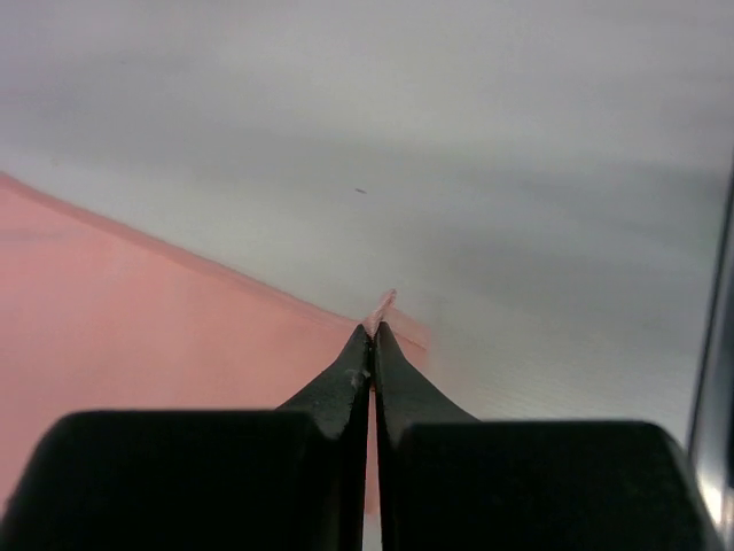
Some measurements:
What's the depth of the spot at [533, 83] in this frame? Tell me briefly. Answer: Close to 10.7in.
Is it the case that the spot at [404, 186] is closer to the camera than the spot at [23, 254]? Reply YES or NO. Answer: YES
As seen in the photo, which lies farther from the camera: the spot at [275, 167] or the spot at [559, 374]? Tell me briefly. Answer: The spot at [275, 167] sits farther back.
Find the depth of the spot at [375, 102]. Tell me briefly. Answer: It's roughly 11.5in from the lens.
